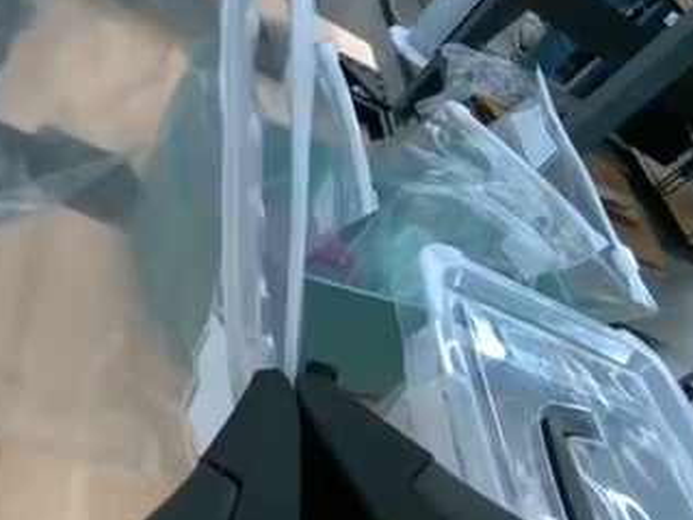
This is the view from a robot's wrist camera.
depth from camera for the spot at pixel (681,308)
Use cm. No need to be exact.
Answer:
Approx. 265 cm
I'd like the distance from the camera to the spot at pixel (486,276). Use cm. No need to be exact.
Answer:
Approx. 35 cm
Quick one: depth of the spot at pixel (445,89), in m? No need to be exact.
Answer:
Approx. 1.94 m
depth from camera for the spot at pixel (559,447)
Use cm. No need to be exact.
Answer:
Approx. 30 cm
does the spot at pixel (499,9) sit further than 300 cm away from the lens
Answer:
No
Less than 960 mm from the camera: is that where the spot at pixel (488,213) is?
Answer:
Yes
